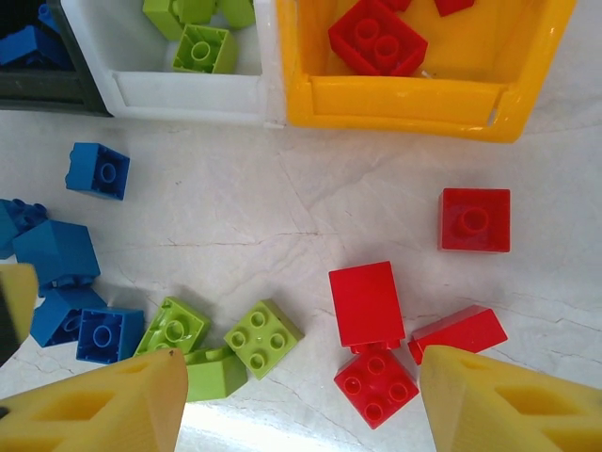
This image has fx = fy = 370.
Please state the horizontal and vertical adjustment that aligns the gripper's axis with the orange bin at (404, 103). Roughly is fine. Right: 5 centimeters, up: 5 centimeters
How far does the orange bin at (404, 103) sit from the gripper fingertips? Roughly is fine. 14 centimeters
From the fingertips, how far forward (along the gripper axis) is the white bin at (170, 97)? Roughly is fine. 16 centimeters
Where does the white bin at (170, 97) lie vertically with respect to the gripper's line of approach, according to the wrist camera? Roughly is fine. Up: 5 centimeters
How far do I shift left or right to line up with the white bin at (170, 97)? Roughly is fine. Left: 8 centimeters
